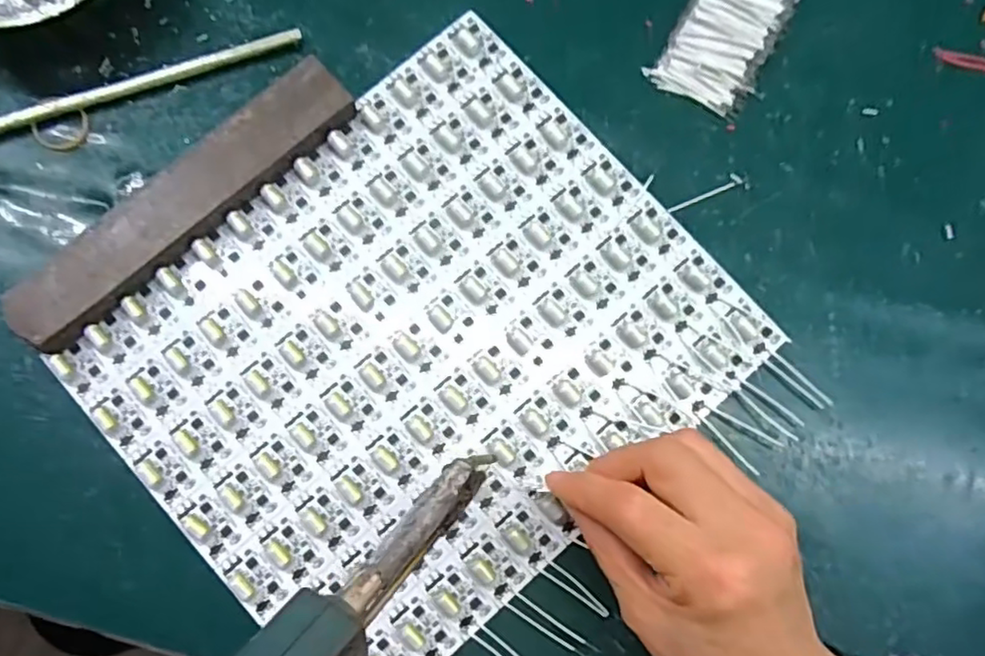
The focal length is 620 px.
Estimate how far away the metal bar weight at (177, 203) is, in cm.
31.0
